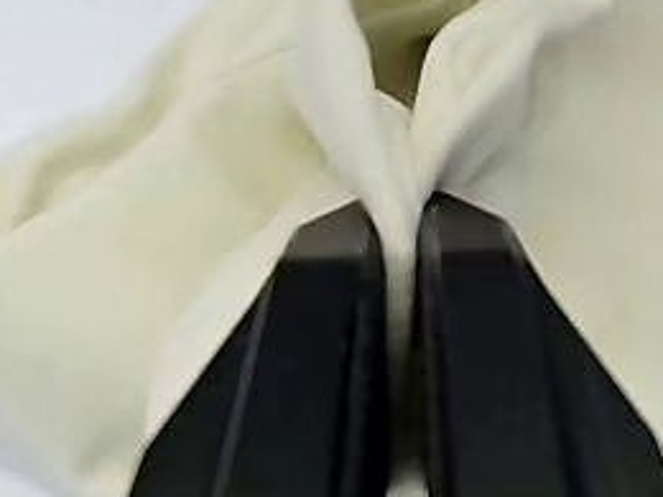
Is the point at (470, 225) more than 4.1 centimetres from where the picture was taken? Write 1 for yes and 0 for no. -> 1
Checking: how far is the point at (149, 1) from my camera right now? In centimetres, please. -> Looks like 19.4 centimetres.
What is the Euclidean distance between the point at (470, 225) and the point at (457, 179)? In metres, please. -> Roughly 0.020 metres.
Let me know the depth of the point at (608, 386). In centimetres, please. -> 6.3 centimetres from the camera.
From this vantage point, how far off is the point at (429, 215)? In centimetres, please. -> The camera is 8.2 centimetres from the point at (429, 215).
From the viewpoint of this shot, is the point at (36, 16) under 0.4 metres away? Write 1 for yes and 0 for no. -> 1
